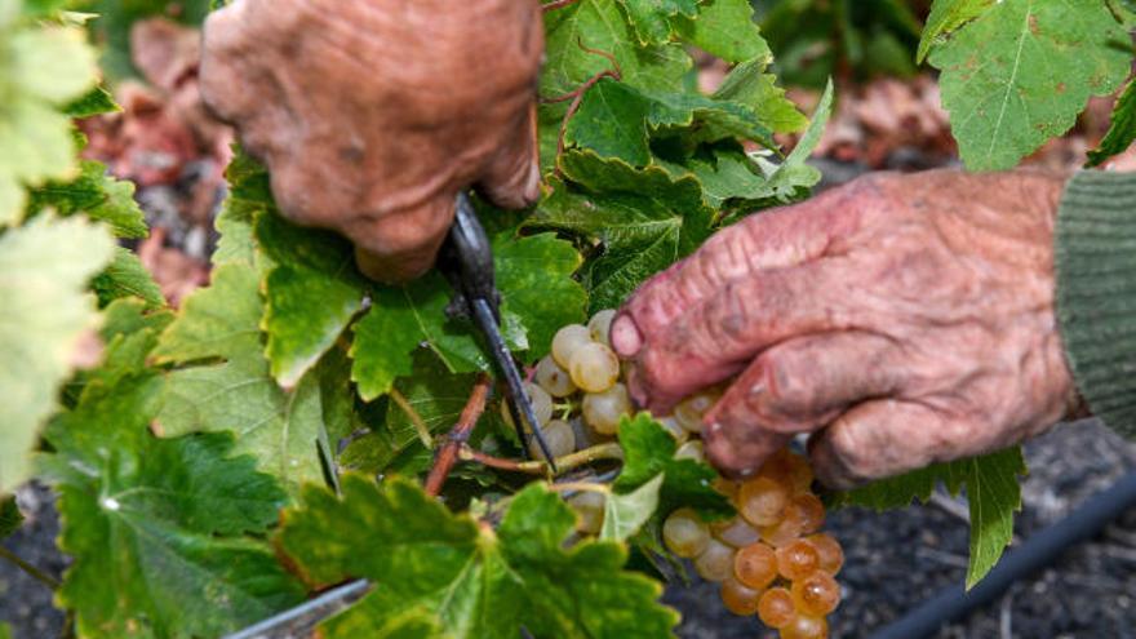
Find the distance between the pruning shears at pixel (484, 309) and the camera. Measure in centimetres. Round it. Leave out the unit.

65

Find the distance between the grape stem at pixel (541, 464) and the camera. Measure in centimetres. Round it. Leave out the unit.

67

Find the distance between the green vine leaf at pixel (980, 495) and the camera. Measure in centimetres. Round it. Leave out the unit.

73

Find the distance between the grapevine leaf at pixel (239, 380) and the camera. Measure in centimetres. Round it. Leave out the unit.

67

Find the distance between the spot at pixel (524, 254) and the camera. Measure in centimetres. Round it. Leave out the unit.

68

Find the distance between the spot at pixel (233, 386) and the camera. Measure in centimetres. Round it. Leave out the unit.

67

